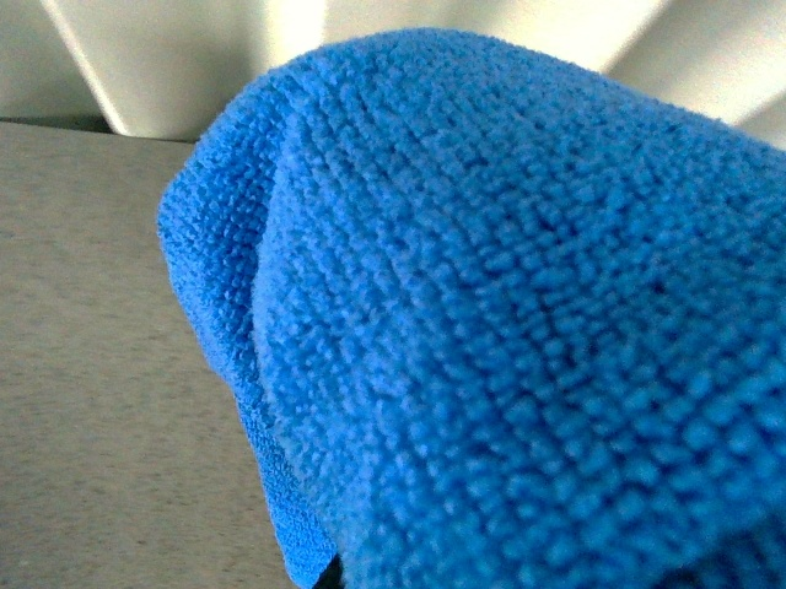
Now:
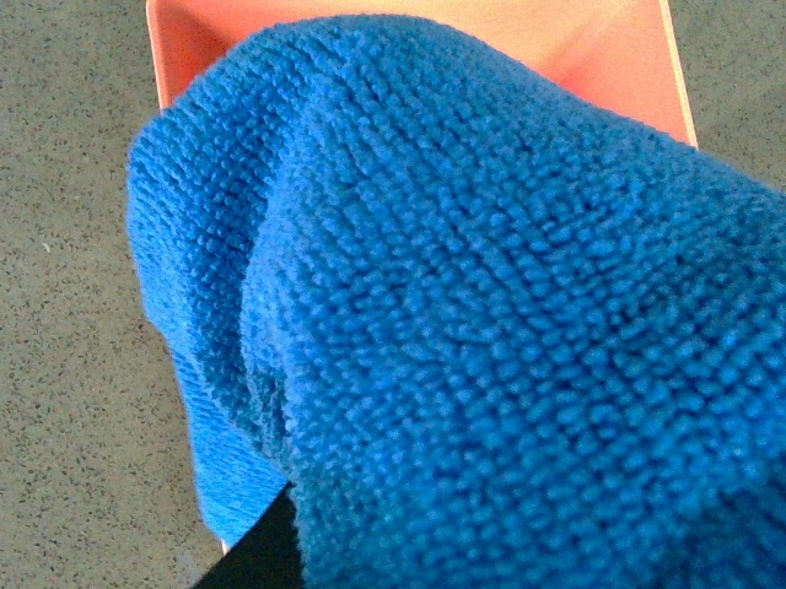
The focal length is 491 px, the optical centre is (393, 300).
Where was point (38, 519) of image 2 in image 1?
out of view
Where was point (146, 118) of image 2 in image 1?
hidden
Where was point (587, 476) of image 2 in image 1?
on the gripper
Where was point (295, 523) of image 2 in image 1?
on the gripper
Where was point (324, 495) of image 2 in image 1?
moved
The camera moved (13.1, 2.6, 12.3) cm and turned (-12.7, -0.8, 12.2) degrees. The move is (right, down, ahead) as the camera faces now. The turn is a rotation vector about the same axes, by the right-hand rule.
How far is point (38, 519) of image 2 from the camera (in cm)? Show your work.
In image 1: out of view, so can't triangulate
Depth ≈ 27.7 cm
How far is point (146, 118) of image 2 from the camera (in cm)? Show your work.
In image 1: hidden, so can't triangulate
Depth ≈ 30.7 cm
